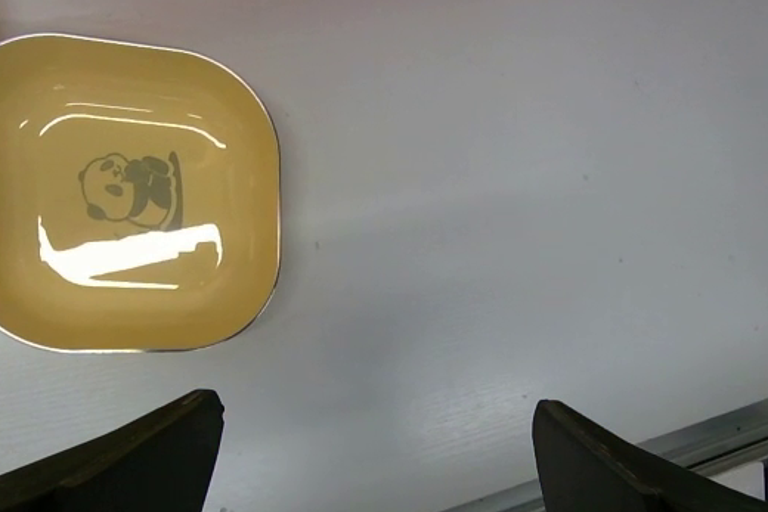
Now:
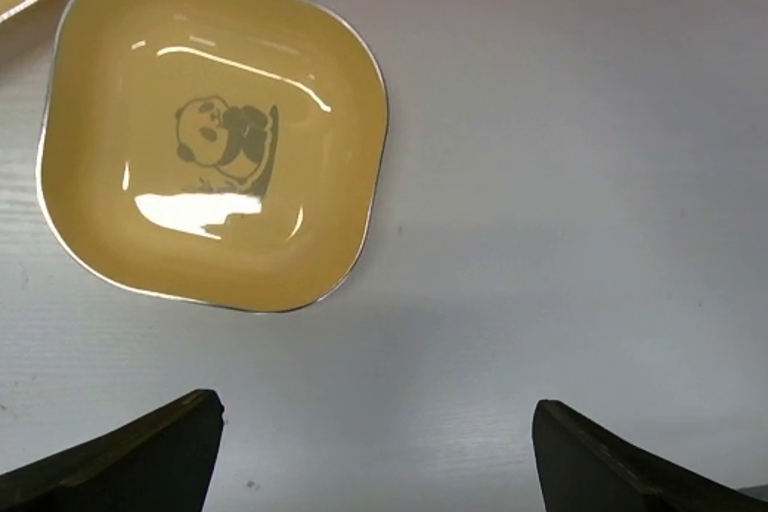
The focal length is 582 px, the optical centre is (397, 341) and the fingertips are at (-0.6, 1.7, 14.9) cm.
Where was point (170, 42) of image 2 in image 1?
[57, 111]
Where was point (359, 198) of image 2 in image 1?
[268, 220]
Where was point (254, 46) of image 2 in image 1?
[140, 100]
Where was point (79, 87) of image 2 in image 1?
out of view
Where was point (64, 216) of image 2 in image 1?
out of view
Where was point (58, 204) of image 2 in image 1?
out of view
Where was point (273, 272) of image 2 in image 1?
[203, 308]
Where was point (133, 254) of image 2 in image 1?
[65, 318]
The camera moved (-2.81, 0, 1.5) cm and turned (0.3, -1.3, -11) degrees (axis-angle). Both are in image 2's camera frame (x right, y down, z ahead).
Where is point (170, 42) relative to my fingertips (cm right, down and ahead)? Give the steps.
Match in image 1: (57, 111)
Lens distortion: small
With the camera's turn undone = (57, 111) rotated by (-0.3, 1.3, 11) degrees = (124, 59)
Parallax in x = 124 - 170 = -46 px
Pixels from centre = 124 - 397 = -273 px
Depth = (focal length * move right - pixels from centre * move ahead) / parallax = (582 * (-2.81) - (-273) * 1.5) / (-46) = (-1635.42 - (-409.5)) / (-46) = -1225.92 / (-46) = 26.7 cm
Right of the camera ~ -10.5 cm
Down from the camera ~ -13.9 cm
From the fingertips = (right, down, depth) - fingertips = (-10.5, -13.9, 26.7) - (-0.6, 1.7, 14.9) = (-9.9, -15.6, 11.8) cm
If I closed now, would that point be between the fingertips? no
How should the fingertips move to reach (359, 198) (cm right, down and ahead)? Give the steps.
Match in image 1: (268, 220)
Lens distortion: small
With the camera's turn undone = (268, 220) rotated by (-0.3, 1.3, 11) degrees = (307, 203)
Parallax in x = 307 - 359 = -52 px
Pixels from centre = 307 - 397 = -90 px
Depth = (focal length * move right - pixels from centre * move ahead) / parallax = (582 * (-2.81) - (-90) * 1.5) / (-52) = (-1635.42 - (-135)) / (-52) = -1500.42 / (-52) = 28.9 cm
Right of the camera = (x - centre x) * depth / focal length = (359 - 397) * 28.9 / 582 = -1.9 cm
Down from the camera = (y - centre y) * depth / focal length = (198 - 341) * 28.9 / 582 = -7.1 cm
From the fingertips = (right, down, depth) - fingertips = (-1.9, -7.1, 28.9) - (-0.6, 1.7, 14.9) = (-1.3, -8.8, 14.0) cm
If I closed now, would that point be between the fingertips? no
